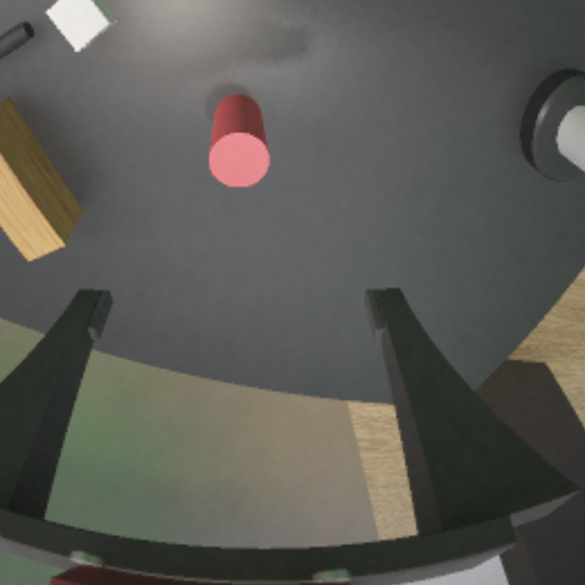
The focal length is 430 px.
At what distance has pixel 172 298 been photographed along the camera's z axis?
0.34 m

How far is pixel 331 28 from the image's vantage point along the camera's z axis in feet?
0.69

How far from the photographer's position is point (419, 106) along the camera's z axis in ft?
0.83

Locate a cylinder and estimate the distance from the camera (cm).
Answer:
(239, 142), 19.0 cm

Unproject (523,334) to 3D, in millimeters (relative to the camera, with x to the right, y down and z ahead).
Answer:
(268, 62, 453)

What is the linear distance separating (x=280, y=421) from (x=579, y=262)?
527mm

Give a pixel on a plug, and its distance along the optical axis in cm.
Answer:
[7, 43], 17.8 cm

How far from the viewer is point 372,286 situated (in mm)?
358

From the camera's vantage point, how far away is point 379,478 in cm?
257.4

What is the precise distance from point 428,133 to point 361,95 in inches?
2.30

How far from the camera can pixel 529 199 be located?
1.048ft

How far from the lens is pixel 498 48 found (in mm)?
229

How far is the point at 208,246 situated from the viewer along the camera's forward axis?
1.014 feet

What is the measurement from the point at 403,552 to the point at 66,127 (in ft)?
0.92

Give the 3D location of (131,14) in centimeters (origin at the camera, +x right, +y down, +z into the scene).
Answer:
(-9.3, -15.4, 19.1)

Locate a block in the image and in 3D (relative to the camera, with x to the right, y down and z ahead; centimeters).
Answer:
[82,14], at (-11.4, -14.2, 17.1)
